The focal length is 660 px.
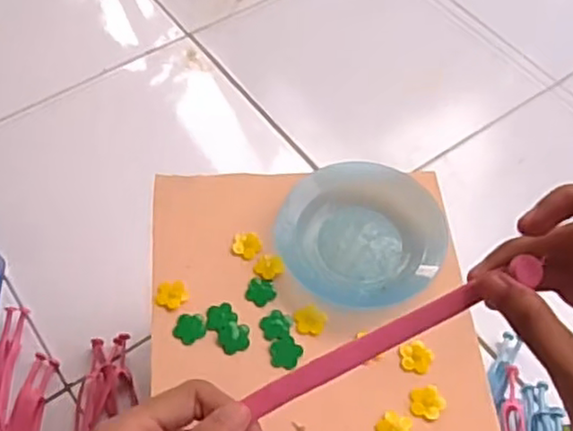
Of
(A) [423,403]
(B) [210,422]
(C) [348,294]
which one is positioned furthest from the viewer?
(C) [348,294]

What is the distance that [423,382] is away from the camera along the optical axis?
46.9cm

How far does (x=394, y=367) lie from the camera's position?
18.71 inches

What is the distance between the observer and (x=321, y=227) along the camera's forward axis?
1.693 feet

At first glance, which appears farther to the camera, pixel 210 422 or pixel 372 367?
pixel 372 367

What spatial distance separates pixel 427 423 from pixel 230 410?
0.229 meters

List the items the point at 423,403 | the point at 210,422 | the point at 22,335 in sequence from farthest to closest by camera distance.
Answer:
the point at 22,335
the point at 423,403
the point at 210,422

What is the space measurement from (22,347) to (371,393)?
440 mm

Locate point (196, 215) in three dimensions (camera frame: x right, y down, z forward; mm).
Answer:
(-73, 0, 538)

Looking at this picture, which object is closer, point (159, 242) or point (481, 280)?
point (481, 280)

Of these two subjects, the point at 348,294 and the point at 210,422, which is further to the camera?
the point at 348,294

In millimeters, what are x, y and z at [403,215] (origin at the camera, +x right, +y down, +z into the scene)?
(91, 0, 511)

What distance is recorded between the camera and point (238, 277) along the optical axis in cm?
51.2

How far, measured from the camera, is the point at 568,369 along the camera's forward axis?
0.238 m

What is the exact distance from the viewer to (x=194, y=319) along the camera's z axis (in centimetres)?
49.4

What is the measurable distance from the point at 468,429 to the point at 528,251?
0.223 m

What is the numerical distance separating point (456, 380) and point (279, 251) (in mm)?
160

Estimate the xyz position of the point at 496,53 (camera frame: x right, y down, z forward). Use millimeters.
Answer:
(325, -250, 1022)

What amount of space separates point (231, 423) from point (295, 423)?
0.199m

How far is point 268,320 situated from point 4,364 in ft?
1.174

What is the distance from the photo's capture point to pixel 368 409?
1.507ft

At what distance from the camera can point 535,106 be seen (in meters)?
0.936

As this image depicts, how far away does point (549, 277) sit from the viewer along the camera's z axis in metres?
0.280
